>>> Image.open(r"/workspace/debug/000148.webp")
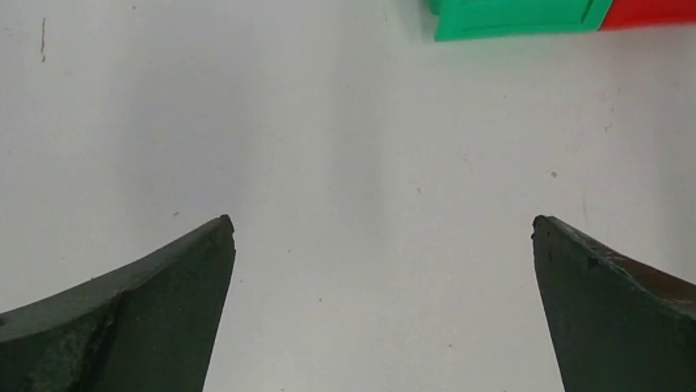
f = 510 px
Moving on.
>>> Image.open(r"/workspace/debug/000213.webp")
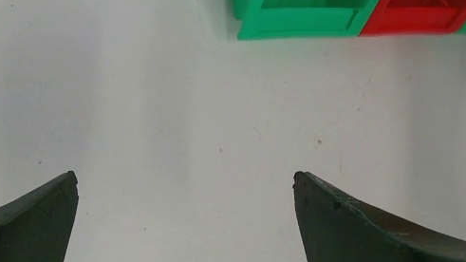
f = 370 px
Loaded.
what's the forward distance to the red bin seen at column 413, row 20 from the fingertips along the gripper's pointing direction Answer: 8.9 in
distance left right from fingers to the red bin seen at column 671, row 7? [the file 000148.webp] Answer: right by 8.1 in
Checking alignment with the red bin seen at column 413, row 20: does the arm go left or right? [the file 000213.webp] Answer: right
